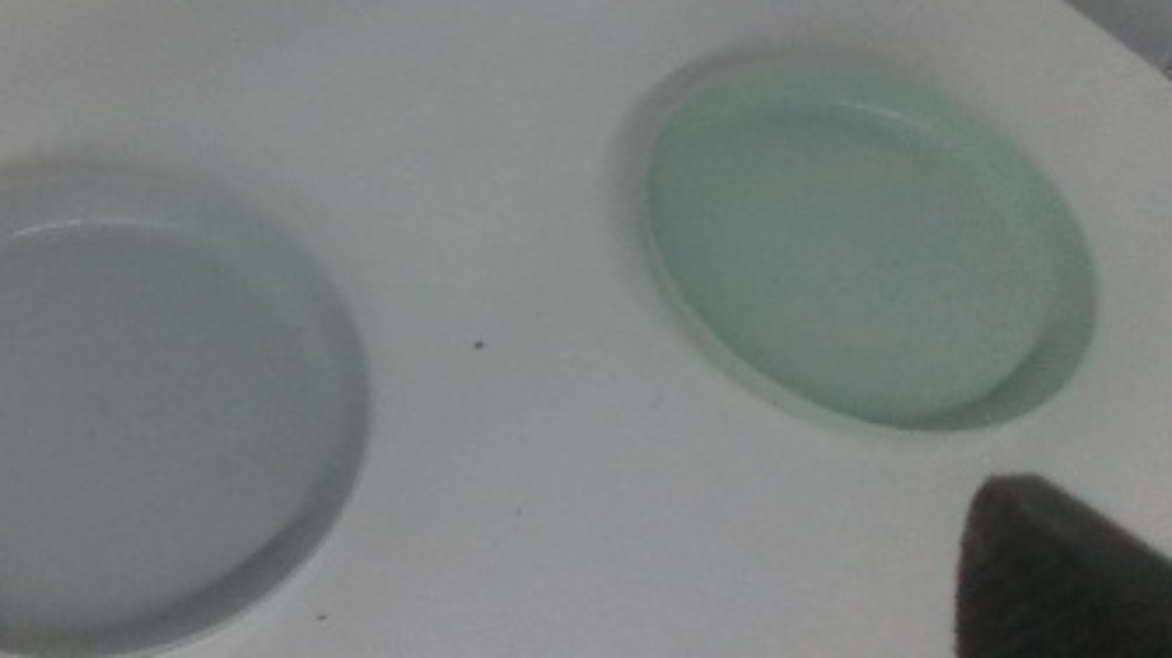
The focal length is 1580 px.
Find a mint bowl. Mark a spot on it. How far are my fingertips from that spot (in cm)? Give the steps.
Where the fingertips would meet: pixel (486, 591), depth ≈ 11.9 cm
Mint bowl: pixel (865, 239), depth ≈ 64.8 cm
Forward = object depth − fingertip depth = 64.8 − 11.9 = 52.9 cm
Right of the fingertips ≈ 17.2 cm
Down from the fingertips ≈ -1.7 cm
Straight-line distance = √(forward² + right² + down²) = √(52.9² + 17.2² + (-1.7)²) = 55.7 cm
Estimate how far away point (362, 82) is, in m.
0.665
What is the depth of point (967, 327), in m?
0.630
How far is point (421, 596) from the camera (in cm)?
52.8
